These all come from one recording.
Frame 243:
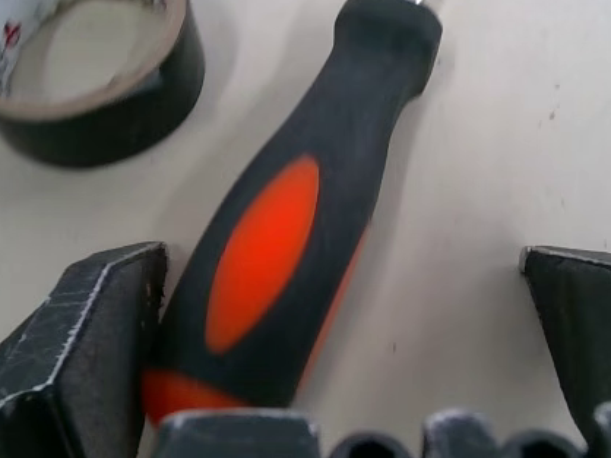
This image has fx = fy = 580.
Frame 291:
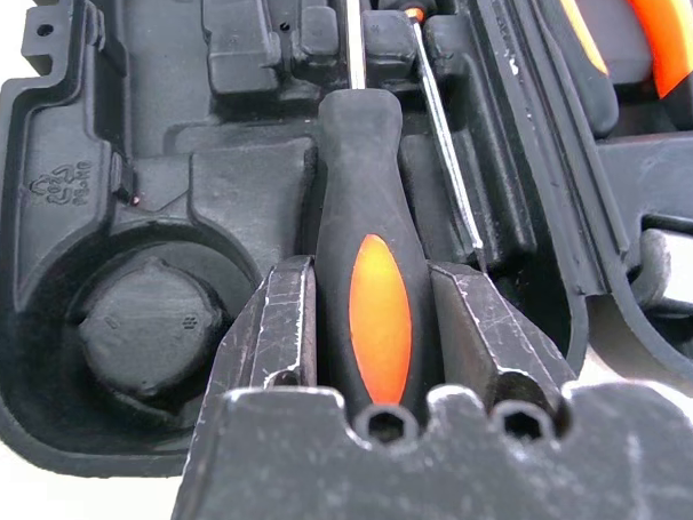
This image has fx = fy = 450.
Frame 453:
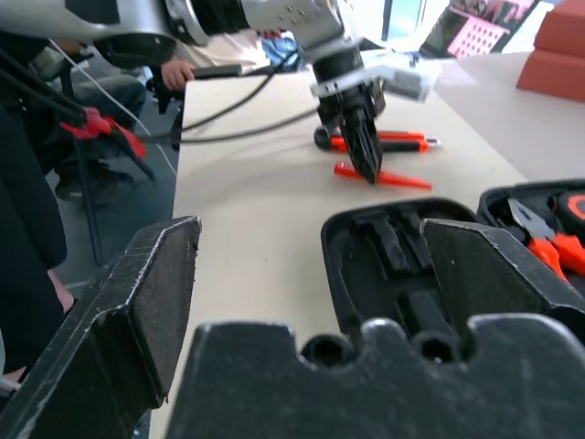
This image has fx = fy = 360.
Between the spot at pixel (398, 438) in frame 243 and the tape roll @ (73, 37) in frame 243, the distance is 10cm.
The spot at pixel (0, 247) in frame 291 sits 10cm from the camera.
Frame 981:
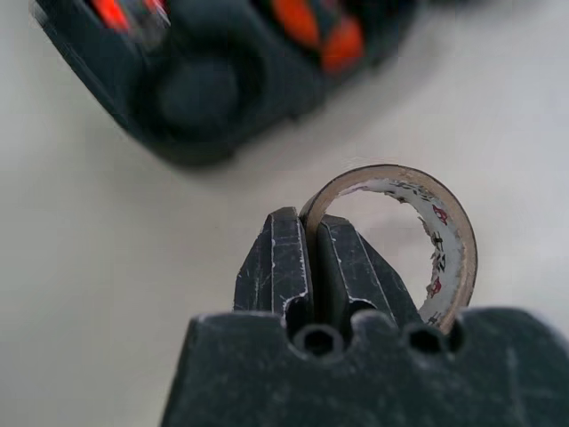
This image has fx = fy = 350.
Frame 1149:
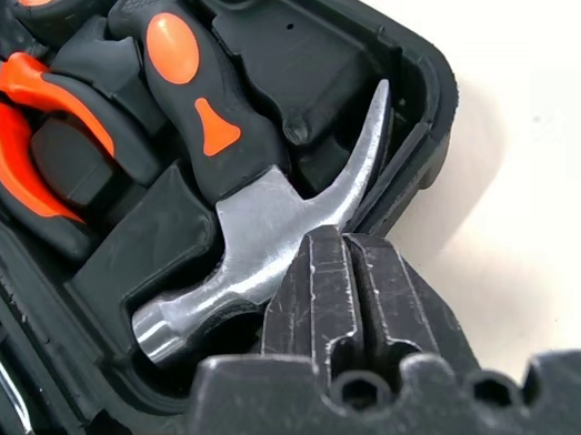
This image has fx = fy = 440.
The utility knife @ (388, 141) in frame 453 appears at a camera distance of 44cm.
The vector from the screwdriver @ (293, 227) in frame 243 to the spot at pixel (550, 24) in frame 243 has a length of 8cm.
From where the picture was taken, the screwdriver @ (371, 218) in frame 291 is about 9cm away.
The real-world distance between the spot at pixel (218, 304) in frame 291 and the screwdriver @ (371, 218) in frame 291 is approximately 5cm.
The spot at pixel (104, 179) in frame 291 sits 12cm from the camera.
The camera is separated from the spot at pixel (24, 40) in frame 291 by 13cm.
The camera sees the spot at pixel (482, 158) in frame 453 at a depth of 42cm.
